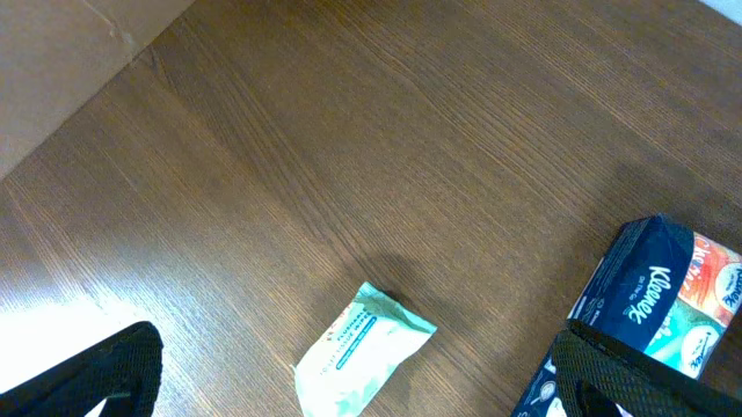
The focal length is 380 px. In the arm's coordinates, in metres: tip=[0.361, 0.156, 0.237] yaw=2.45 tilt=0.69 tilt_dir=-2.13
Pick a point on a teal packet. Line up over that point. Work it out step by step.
Teal packet: pixel (377, 334)
Going straight down, the gripper lands at: (399, 311)
Error right in the image ≈ -0.016 m
Error up in the image ≈ -0.017 m
Image right, in the arm's axes = (cos(yaw), sin(yaw)) = (cos(2.45), sin(2.45)) = (-0.770, 0.638)
Image up, in the arm's axes = (-sin(yaw), cos(yaw)) = (-0.638, -0.770)
Move = error right × image right + error up × image up = -0.016 × (-0.770, 0.638) + (-0.017) × (-0.638, -0.770) = (0.023, 0.003) m
New position = tip + move = (0.361, 0.156) + (0.023, 0.003) = (0.384, 0.159) m
Distance to move = √(0.023² + 0.003²) = 0.023 m
Lined up already (within 0.02 m)? 0.023 ≥ 0.02, so no
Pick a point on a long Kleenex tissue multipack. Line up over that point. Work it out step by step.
Long Kleenex tissue multipack: pixel (661, 297)
Going straight down, the gripper lands at: (399, 311)
Error right in the image ≈ 0.182 m
Error up in the image ≈ 0.012 m
Image right, in the arm's axes = (cos(yaw), sin(yaw)) = (cos(2.45), sin(2.45)) = (-0.770, 0.638)
Image up, in the arm's axes = (-sin(yaw), cos(yaw)) = (-0.638, -0.770)
Move = error right × image right + error up × image up = 0.182 × (-0.770, 0.638) + 0.012 × (-0.638, -0.770) = (-0.148, 0.107) m
New position = tip + move = (0.361, 0.156) + (-0.148, 0.107) = (0.213, 0.263) m
Distance to move = √((-0.148)² + 0.107²) = 0.183 m
Lined up already (within 0.02 m)? 0.183 ≥ 0.02, so no
